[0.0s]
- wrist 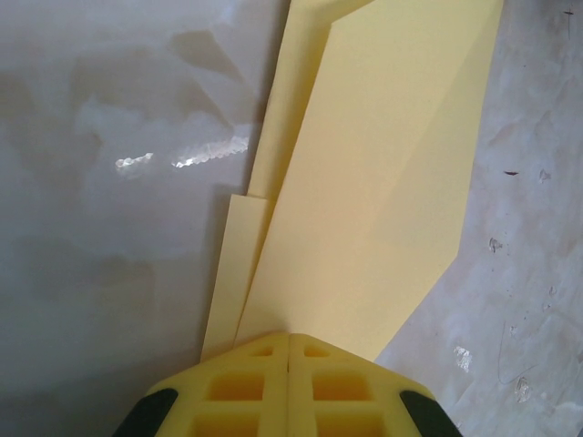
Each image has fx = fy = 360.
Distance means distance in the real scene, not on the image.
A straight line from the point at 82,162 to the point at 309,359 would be 5.8 centimetres long.
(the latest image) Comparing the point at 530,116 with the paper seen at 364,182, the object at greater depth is the point at 530,116.
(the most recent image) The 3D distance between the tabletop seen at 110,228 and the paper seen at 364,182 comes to 6.8 centimetres.
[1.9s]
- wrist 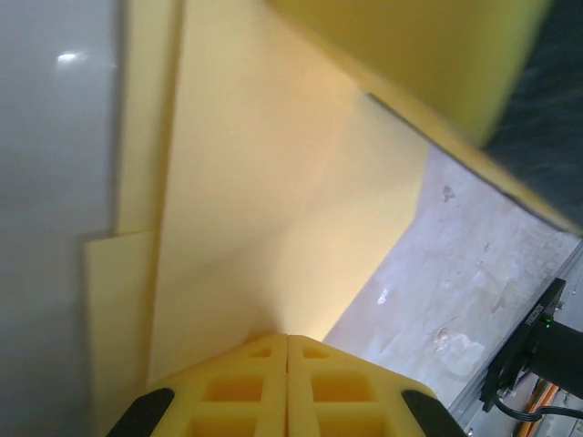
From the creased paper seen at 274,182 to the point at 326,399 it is 4.6 centimetres.
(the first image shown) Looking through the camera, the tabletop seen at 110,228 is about 6.7 centimetres away.
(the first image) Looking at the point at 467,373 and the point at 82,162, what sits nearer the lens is the point at 82,162.
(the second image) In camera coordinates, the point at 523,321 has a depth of 37.2 centimetres.
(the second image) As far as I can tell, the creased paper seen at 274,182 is 7.8 centimetres from the camera.
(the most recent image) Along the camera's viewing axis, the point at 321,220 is 9.3 centimetres out.
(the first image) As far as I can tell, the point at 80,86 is 6.2 centimetres from the camera.
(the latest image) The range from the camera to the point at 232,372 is 7.1 centimetres.
